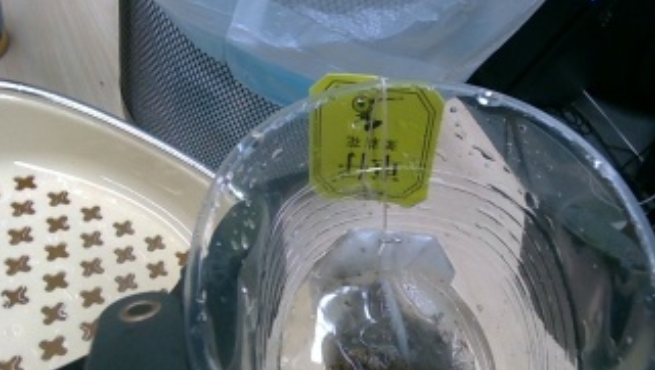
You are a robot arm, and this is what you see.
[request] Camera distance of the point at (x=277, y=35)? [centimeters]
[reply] roughly 19.6 centimeters
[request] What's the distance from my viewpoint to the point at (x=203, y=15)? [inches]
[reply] roughly 7.5 inches
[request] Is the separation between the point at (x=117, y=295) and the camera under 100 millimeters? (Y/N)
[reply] N
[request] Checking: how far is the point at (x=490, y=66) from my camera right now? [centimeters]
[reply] roughly 177.6 centimeters
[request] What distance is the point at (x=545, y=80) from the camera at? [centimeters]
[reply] roughly 177.6 centimeters
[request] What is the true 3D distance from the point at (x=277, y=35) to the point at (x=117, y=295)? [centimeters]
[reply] roughly 12.1 centimeters
